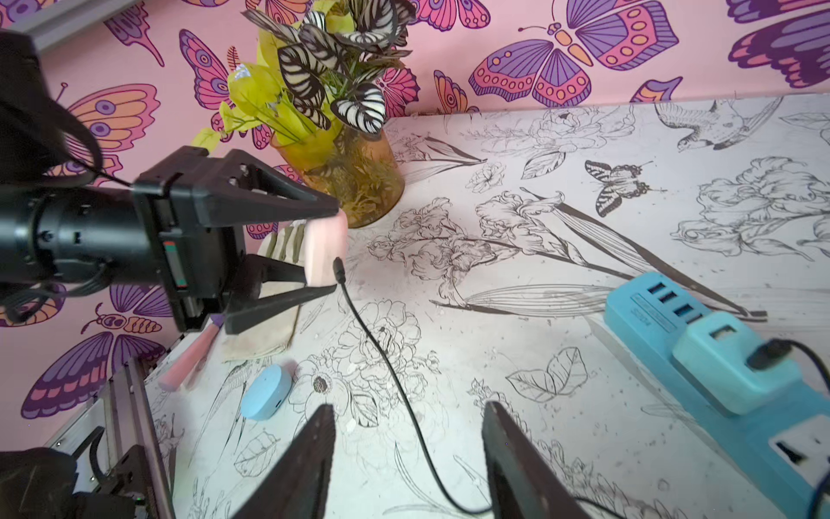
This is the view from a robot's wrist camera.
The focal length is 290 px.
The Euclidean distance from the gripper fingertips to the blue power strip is 22.0 cm.
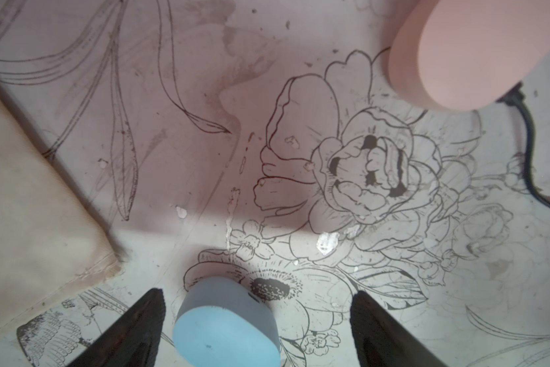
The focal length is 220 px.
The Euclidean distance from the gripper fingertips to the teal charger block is 3.2 cm.
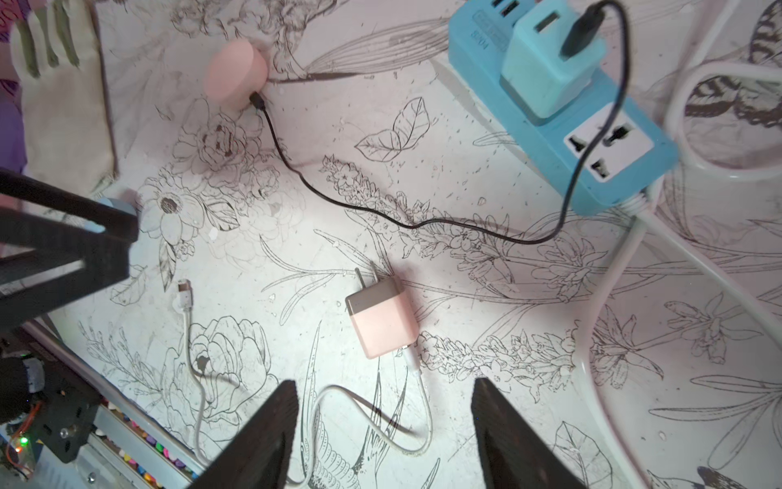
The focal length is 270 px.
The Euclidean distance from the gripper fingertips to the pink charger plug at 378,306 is 9.7 cm.
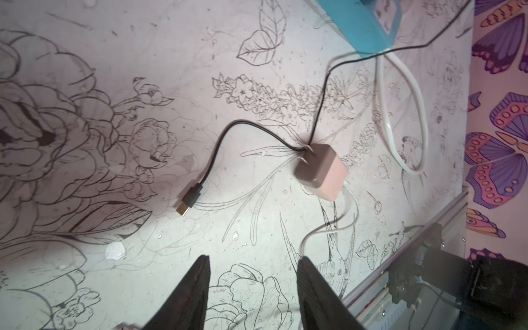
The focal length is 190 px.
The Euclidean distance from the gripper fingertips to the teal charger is 23.6 cm.
